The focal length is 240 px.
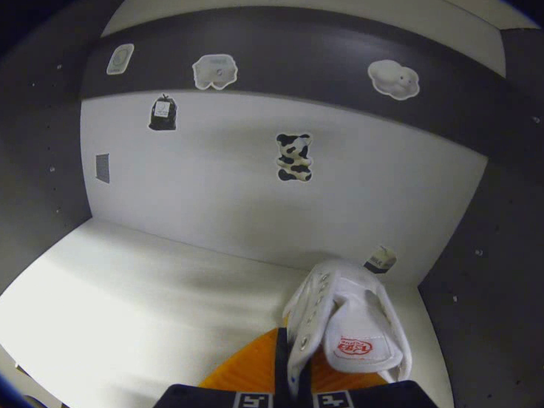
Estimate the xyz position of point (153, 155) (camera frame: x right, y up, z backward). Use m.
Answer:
(-0.135, 0.064, -0.242)

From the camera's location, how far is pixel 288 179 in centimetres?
23.0

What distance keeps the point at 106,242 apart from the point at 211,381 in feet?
0.927

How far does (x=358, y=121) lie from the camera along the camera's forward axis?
19.3cm

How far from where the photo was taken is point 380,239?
0.240m

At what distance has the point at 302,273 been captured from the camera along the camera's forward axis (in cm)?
27.1

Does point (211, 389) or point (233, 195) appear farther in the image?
point (233, 195)

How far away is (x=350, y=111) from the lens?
0.626 feet

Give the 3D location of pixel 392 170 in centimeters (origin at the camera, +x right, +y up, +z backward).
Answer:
(11.6, 3.9, -20.6)

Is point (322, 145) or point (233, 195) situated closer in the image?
point (322, 145)

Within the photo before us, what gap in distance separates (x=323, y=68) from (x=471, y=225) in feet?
0.759

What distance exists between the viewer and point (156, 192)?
0.864ft

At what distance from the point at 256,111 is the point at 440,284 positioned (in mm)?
290

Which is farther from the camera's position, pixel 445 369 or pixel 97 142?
pixel 97 142

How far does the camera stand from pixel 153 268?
0.240 meters

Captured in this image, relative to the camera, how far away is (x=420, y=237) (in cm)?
22.8

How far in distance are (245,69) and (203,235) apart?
0.703 ft
